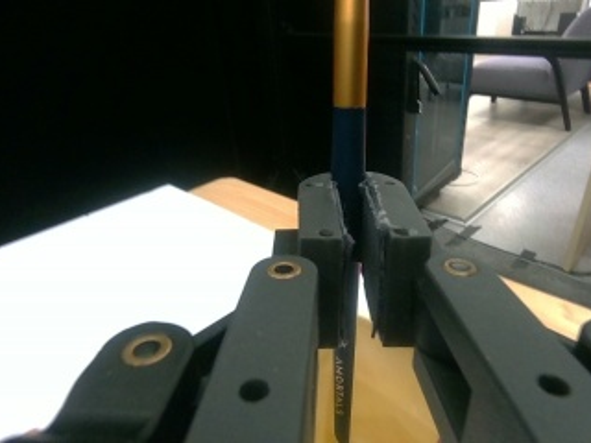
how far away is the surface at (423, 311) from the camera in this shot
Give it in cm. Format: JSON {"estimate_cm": 7.8}
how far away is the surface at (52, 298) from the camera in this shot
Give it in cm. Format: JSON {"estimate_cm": 40.2}
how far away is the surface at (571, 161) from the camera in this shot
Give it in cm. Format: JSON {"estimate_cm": 225.0}
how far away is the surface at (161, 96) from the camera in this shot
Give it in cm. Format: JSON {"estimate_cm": 93.7}
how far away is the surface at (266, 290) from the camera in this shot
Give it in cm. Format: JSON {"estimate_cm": 6.9}
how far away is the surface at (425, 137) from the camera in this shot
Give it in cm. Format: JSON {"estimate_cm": 168.7}
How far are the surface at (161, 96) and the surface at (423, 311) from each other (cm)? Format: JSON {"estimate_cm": 96.9}
